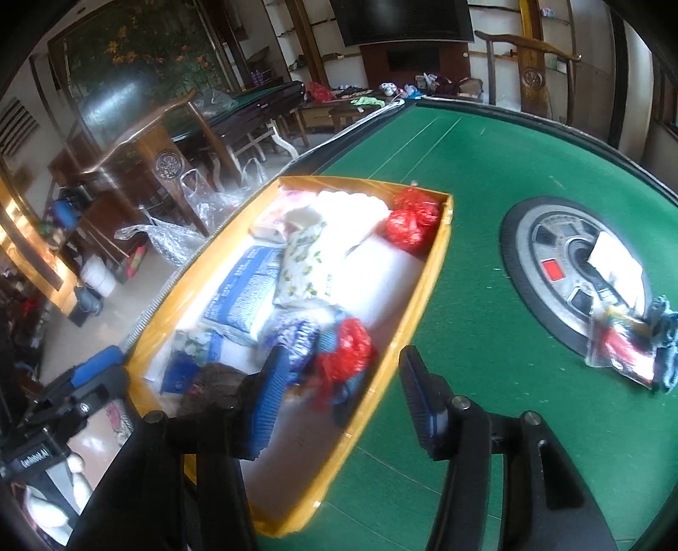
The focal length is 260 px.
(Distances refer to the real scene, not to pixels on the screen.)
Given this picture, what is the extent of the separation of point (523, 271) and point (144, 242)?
2734 mm

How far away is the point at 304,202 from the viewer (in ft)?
0.979

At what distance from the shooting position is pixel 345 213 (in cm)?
23.2

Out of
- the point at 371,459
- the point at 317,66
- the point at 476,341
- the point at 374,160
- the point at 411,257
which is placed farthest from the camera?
the point at 317,66

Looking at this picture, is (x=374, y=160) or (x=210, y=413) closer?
(x=210, y=413)

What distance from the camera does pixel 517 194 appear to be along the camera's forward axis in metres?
0.266

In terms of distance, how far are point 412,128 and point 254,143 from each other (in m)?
1.722

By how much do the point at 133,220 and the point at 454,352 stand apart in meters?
0.788

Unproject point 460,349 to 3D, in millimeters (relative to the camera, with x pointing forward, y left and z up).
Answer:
(181, -91, -49)

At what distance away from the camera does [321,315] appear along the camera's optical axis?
0.197m

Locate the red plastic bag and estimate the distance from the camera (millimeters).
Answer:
[345,354], 161 millimeters

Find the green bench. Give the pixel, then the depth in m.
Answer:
(466,170), 0.315 m

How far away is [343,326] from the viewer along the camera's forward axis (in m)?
0.171

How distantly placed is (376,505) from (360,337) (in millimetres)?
119

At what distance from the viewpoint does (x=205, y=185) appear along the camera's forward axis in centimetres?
65.9

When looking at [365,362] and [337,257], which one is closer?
[365,362]

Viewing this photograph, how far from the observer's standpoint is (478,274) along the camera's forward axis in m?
0.216

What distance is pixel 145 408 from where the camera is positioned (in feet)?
0.533

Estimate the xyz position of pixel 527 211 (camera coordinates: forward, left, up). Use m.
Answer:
(0.246, -0.225, 0.090)
